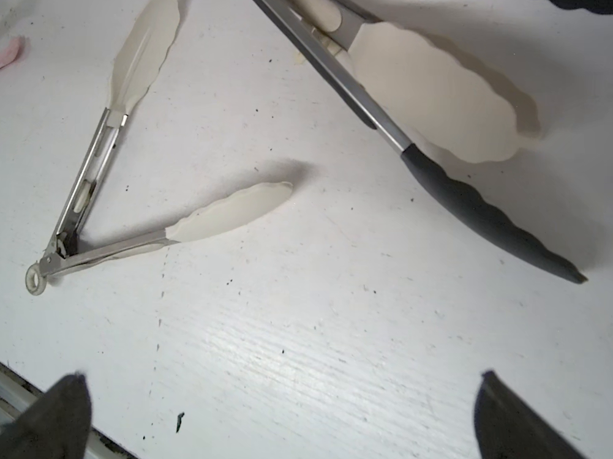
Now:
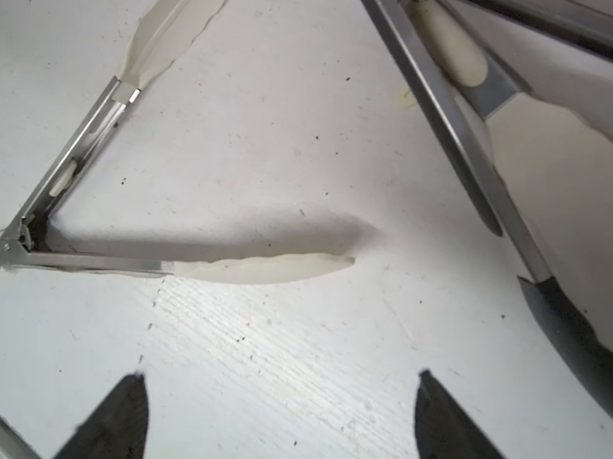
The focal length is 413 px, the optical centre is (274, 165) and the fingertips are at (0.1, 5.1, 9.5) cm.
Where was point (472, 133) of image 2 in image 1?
[338, 62]
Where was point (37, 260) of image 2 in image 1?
[71, 262]
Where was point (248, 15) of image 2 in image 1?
[194, 38]
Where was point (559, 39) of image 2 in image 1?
out of view
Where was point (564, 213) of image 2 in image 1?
[406, 95]
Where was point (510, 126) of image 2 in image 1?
[362, 48]
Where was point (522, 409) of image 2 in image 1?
[441, 267]
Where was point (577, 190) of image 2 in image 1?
[409, 75]
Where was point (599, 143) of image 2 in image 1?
[410, 36]
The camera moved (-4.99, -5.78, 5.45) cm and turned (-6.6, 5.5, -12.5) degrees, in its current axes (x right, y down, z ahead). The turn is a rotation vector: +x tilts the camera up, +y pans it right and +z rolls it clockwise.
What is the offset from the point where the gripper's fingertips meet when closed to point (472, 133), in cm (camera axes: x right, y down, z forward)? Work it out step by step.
Match in image 1: (338, 62)
Lens distortion: small
Without the rotation = (338, 62) rotated by (6.6, -5.5, 12.5) degrees = (326, 24)
Parallax in x = 326 - 472 = -146 px
Pixels from centre = 326 - 274 = 52 px
Depth = (focal length * move right - pixels from centre * move ahead) / parallax = (413 * (-4.99) - 52 * 5.45) / (-146) = (-2060.87 - 283.4) / (-146) = -2344.27 / (-146) = 16.1 cm
Right of the camera = (x - centre x) * depth / focal length = (472 - 274) * 16.1 / 413 = 7.7 cm
Down from the camera = (y - centre y) * depth / focal length = (133 - 165) * 16.1 / 413 = -1.2 cm
Offset = (right, down, depth) - fingertips = (7.7, -1.2, 16.1) - (0.1, 5.1, 9.5) = (7.6, -6.3, 6.6) cm
Between the fingers? no
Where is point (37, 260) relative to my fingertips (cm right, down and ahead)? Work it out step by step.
Match in image 1: (71, 262)
Lens distortion: small
Without the rotation = (71, 262) rotated by (6.6, -5.5, 12.5) degrees = (11, 165)
Parallax in y = 165 - 260 = -95 px
Pixels from centre = 165 - 165 = 0 px
Depth = (focal length * move down - pixels from centre * move ahead) / parallax = (413 * (-5.78) - 0 * 5.45) / (-95) = (-2387.14 - 0) / (-95) = -2387.14 / (-95) = 25.1 cm
Right of the camera ~ -14.4 cm
Down from the camera ~ 5.4 cm
Offset = (right, down, depth) - fingertips = (-14.4, 5.4, 25.1) - (0.1, 5.1, 9.5) = (-14.5, 0.3, 15.6) cm
Between the fingers? no
